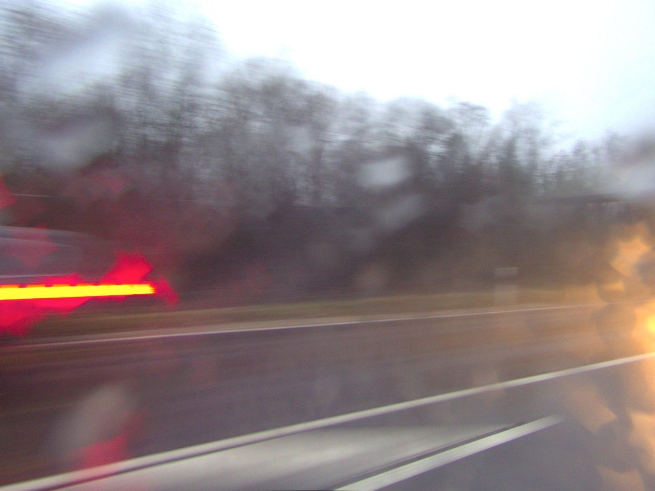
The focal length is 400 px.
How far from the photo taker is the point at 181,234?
515 inches

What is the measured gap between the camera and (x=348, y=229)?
20684 mm

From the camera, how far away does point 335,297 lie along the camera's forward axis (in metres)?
12.7

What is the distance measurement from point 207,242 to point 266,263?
8.57 feet

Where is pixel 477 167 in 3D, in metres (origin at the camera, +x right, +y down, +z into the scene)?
(8.23, -4.12, 22.55)

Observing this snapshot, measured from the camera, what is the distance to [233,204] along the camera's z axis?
54.9ft

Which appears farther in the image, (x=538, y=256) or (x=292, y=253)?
(x=538, y=256)

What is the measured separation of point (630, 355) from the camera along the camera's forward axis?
5.93 meters

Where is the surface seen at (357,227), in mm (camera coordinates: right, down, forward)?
(1558, -910, 21130)

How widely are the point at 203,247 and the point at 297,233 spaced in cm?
396

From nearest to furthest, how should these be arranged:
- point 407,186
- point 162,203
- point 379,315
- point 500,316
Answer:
point 379,315
point 500,316
point 162,203
point 407,186

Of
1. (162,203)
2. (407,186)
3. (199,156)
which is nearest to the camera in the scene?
(162,203)

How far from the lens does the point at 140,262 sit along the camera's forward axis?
405 cm

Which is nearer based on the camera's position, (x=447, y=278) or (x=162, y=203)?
(x=162, y=203)

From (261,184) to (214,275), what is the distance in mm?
4011

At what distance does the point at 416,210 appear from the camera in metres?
20.5

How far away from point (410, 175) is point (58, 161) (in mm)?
13030

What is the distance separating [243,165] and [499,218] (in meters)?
12.5

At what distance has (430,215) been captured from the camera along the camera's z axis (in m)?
24.4

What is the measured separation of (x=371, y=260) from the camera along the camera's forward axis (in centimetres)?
1857

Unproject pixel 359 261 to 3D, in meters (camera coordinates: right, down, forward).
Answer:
(1.37, 0.67, 17.75)

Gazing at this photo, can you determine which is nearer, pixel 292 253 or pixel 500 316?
pixel 500 316

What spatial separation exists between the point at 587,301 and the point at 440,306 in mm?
4821
